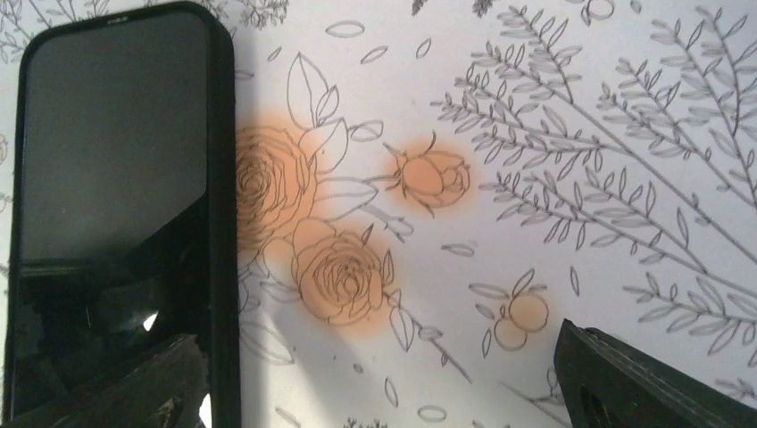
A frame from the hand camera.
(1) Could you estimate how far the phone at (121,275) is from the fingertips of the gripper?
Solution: 3.4 inches
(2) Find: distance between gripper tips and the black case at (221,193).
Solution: 2.6 inches
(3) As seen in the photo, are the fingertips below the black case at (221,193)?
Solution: yes
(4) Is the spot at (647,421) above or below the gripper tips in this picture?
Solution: below
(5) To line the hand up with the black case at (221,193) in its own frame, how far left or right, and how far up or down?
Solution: left by 2.0 inches and up by 1.1 inches
